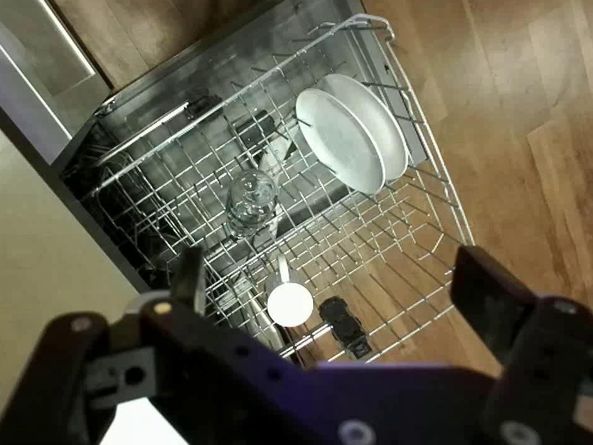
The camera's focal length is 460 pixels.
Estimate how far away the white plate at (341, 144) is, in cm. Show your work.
True span ≈ 19.6 cm
Edge pixels: (297, 98), (383, 183)
Span in pixels = √((383 − 297)² + (183 − 98)²) = 121 px
Depth = focal length × true span ÷ span in pixels = 460 × 19.6 ÷ 121 = 74.5 cm
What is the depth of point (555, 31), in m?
1.483
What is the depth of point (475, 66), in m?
1.485
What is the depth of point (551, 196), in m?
1.721
